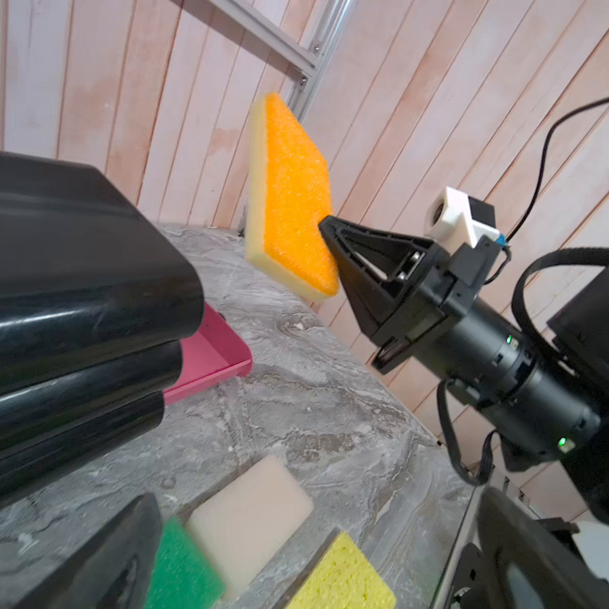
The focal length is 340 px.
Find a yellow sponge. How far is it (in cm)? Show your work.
Position in the image: (286, 250)
Edge pixels: (275, 93), (294, 292)
Size in pixels = √((294 - 275)² + (292 - 93)²) = 200 px
True size ≈ 12.2 cm
Depth = focal length × true size / size in pixels = 340 × 12.2 / 200 = 20.7 cm
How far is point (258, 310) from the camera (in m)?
0.61
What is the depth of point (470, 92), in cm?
58.3
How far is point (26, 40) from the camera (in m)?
0.43
